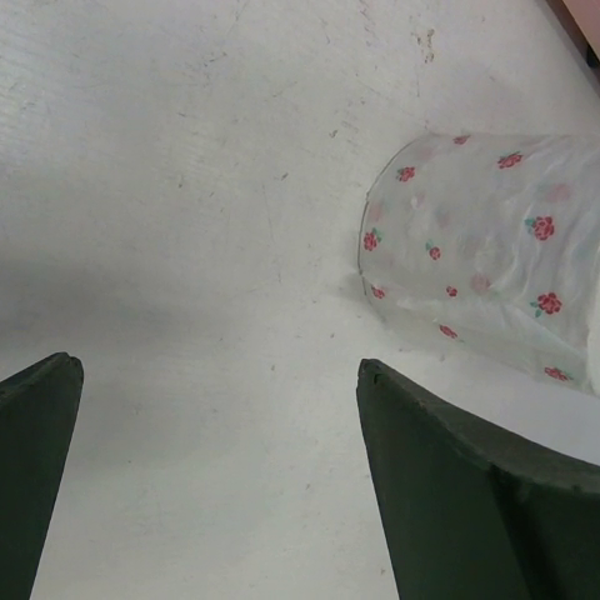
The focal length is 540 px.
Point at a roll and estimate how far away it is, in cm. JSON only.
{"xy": [536, 236], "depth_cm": 20.1}
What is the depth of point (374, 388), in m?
0.13
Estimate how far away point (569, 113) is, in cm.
36.0
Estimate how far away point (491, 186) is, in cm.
22.1
